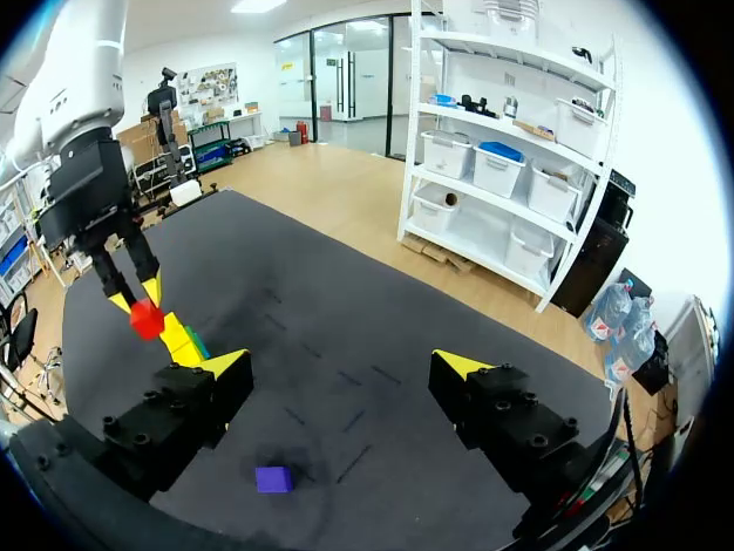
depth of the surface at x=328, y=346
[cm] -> 33.0 cm.
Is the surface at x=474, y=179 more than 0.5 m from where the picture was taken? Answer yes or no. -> Yes.
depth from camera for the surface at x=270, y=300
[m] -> 0.383 m.
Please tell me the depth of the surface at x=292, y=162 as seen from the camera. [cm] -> 293.7 cm.
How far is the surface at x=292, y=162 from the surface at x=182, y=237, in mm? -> 2854 mm.
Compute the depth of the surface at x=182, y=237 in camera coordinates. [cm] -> 50.3 cm.
